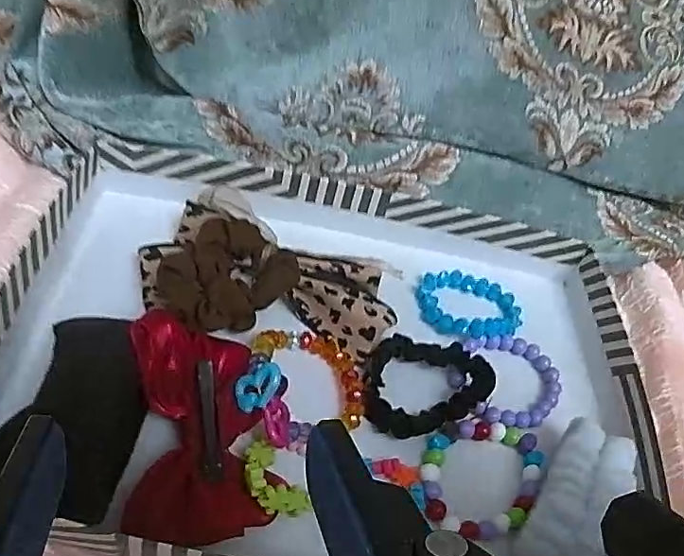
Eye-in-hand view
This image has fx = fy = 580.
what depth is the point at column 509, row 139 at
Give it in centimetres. Around 42.3 cm.
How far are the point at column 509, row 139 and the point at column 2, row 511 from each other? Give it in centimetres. Around 41.8 cm.
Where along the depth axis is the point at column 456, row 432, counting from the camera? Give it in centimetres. Around 27.7 cm.
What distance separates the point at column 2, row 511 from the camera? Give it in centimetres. Around 7.2 cm.
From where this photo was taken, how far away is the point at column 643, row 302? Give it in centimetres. Around 38.2 cm.
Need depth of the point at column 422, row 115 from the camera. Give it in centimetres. Around 41.3 cm.
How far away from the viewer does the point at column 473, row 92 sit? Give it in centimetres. Around 41.1 cm.
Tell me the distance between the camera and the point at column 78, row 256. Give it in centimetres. Around 29.7 cm.
